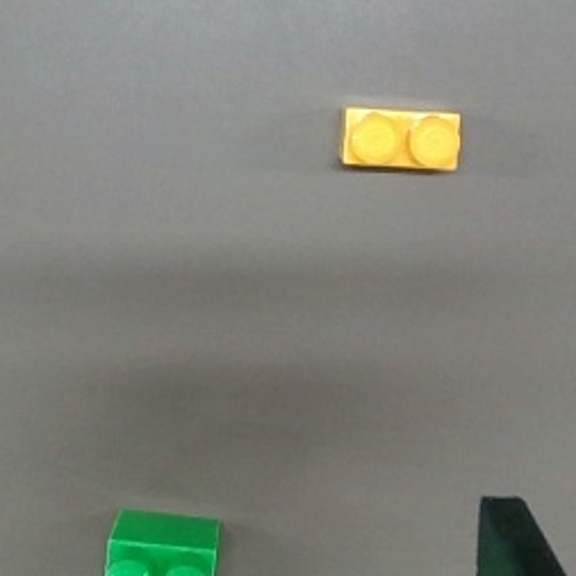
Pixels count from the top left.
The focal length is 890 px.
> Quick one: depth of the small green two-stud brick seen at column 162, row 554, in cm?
Approximately 50.1 centimeters.
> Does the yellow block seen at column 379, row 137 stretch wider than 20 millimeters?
Yes.
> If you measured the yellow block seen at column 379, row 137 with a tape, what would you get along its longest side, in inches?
Approximately 2.4 inches.
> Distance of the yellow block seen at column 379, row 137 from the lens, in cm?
Approximately 47.1 centimeters.
